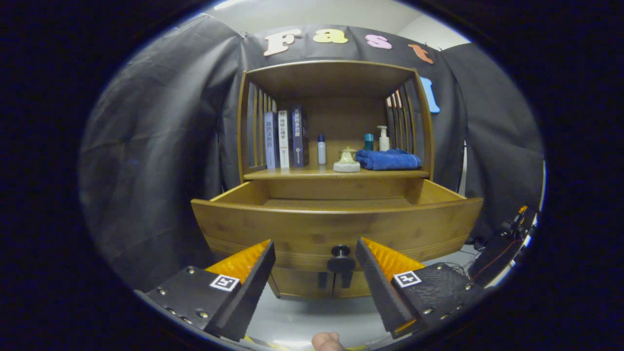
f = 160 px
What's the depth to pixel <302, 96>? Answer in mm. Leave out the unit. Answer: 618
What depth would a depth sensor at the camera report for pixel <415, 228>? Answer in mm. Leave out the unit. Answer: 172
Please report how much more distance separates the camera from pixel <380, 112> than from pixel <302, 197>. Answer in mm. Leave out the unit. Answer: 137
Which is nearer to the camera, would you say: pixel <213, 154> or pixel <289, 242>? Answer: pixel <289, 242>
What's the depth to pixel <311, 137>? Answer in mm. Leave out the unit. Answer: 723
